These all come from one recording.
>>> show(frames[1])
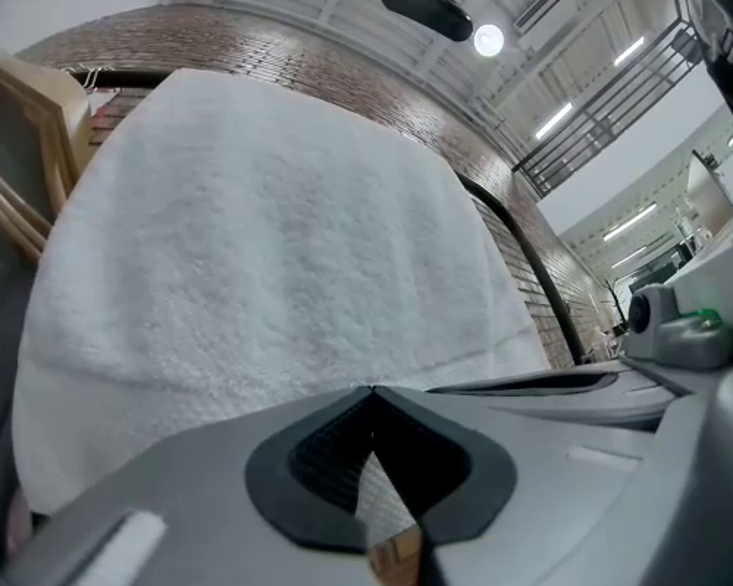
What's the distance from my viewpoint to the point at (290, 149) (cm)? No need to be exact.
15
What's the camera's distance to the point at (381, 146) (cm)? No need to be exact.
23
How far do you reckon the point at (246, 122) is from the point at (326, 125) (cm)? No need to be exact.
8
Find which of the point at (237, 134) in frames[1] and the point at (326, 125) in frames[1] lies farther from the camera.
point at (326, 125) in frames[1]
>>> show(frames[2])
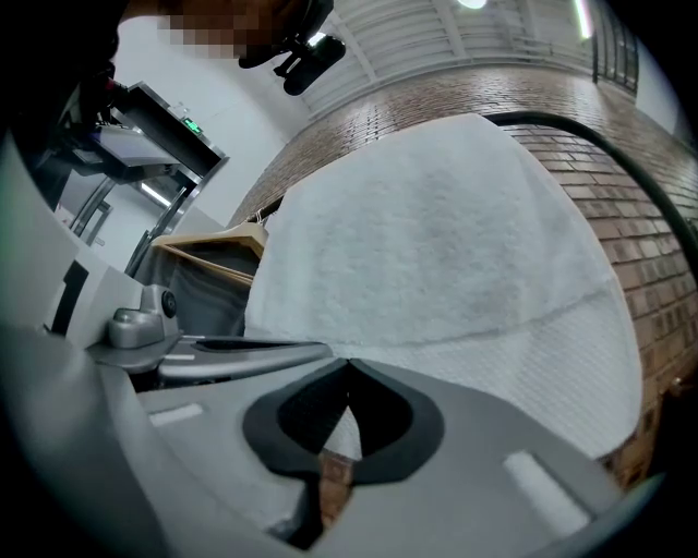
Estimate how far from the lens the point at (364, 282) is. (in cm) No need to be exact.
15
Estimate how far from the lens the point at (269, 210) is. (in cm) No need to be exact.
39
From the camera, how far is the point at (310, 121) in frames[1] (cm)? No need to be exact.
18
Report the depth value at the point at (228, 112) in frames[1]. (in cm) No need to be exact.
13
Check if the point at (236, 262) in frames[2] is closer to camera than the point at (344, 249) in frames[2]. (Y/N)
N
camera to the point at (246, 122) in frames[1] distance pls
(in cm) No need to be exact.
14
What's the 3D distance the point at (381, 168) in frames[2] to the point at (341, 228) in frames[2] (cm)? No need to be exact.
10
